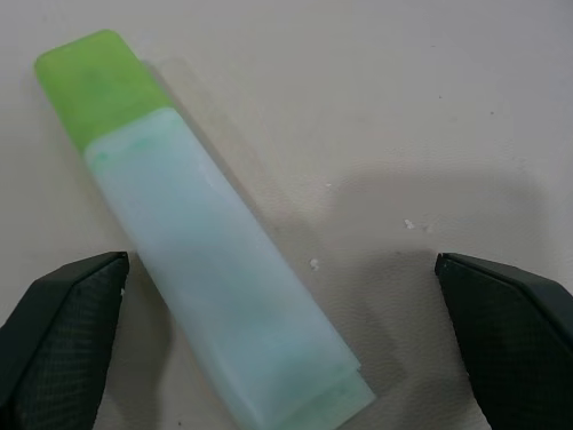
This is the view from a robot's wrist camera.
Can you tell whether the lime-green cap at x=103, y=87 is broader than 1 centimeter?
Yes.
Find the depth of the lime-green cap at x=103, y=87. A rough figure will do.
11 centimeters.
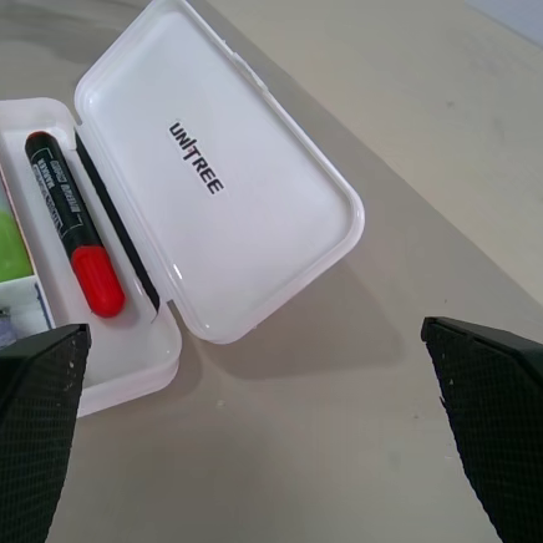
Find the depth of the red marker at x=71, y=223. A rough figure will do.
23 centimeters.
